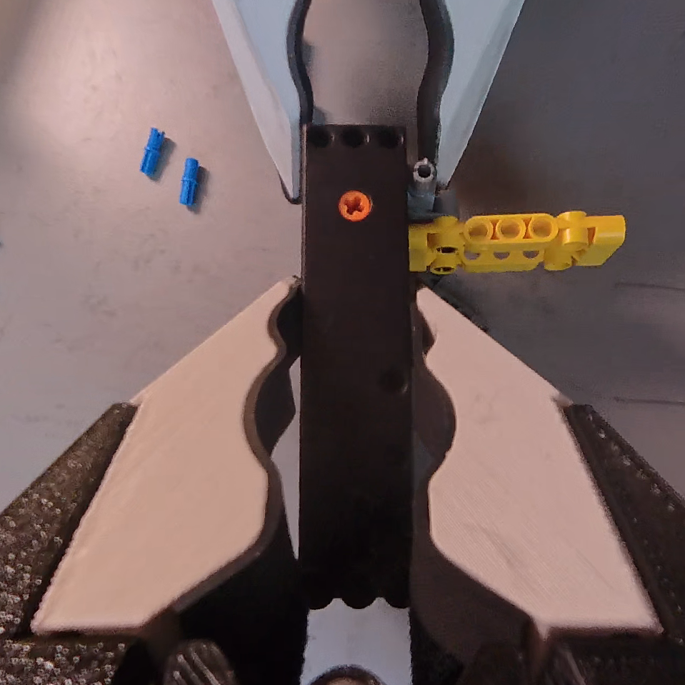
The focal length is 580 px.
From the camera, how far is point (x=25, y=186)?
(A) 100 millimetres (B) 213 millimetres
(B)
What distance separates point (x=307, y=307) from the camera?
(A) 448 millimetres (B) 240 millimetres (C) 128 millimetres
(C)
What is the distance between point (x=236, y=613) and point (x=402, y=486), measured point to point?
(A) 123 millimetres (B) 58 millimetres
(B)
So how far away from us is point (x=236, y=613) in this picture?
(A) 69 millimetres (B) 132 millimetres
(A)
